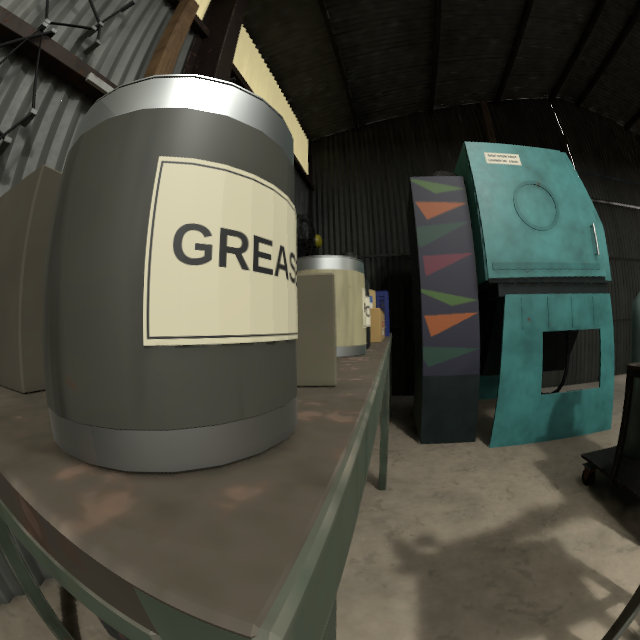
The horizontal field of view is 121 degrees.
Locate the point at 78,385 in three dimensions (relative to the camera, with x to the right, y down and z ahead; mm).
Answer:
(-85, 23, 81)

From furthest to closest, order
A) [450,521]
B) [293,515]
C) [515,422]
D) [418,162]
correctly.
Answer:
1. [418,162]
2. [515,422]
3. [450,521]
4. [293,515]

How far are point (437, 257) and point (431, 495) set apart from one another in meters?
1.558

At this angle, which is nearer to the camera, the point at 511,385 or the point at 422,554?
the point at 422,554

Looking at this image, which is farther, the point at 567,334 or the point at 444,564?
the point at 567,334

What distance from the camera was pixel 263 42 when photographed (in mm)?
2099

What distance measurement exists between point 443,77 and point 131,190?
4581mm

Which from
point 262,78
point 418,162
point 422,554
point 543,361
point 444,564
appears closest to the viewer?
point 444,564

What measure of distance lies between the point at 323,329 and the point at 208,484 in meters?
0.185

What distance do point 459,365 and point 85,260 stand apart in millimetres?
2206

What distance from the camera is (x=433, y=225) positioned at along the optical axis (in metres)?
2.046

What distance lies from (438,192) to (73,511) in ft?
7.971

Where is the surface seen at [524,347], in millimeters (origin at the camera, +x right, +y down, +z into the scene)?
(1395, 188, 1740)

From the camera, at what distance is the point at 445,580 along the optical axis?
0.697 meters

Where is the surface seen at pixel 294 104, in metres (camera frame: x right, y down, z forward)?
(-0.324, -2.739, 3.175)

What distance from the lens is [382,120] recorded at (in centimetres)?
381.0

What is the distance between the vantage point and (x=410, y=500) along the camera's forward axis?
50.56 inches

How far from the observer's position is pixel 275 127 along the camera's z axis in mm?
126

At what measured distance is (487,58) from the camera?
2466 mm

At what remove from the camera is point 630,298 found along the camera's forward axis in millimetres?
2914

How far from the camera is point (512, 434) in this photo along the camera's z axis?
68.27 inches

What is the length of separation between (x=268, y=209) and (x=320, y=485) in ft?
0.349

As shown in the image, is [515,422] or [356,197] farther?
[356,197]
